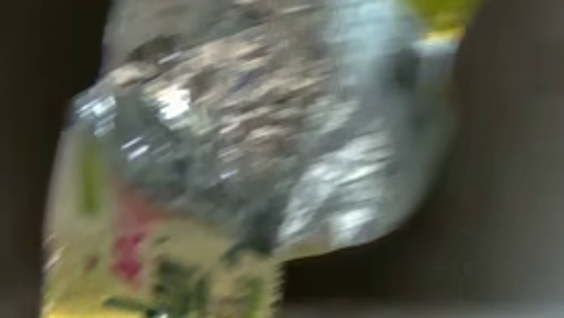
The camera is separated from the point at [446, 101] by 0.15 metres.
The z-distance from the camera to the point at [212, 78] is 0.14 metres.
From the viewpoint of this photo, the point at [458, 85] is 0.15 metres away.
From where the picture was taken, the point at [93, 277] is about 0.16 metres away.
